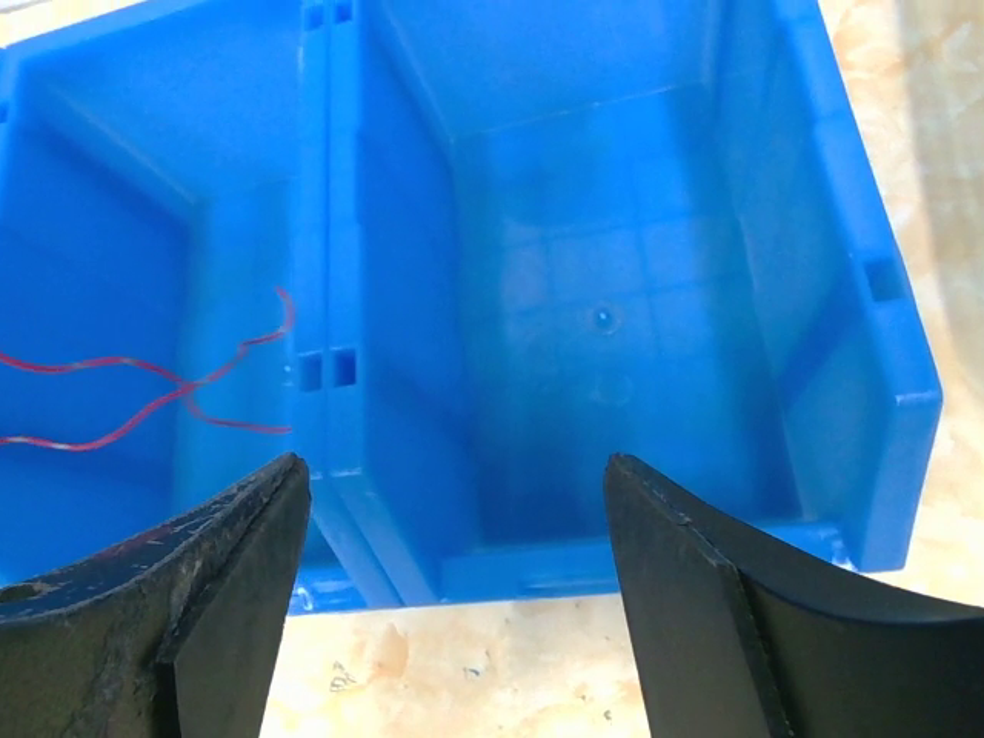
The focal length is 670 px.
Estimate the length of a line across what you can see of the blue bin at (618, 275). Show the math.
Physical span ≈ 15.3 cm
Opposite edges: (329, 302), (912, 302)
Apparent span = 912 - 329 = 583 px
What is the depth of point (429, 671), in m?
0.268
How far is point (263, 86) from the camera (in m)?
0.295
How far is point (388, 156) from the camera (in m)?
0.239
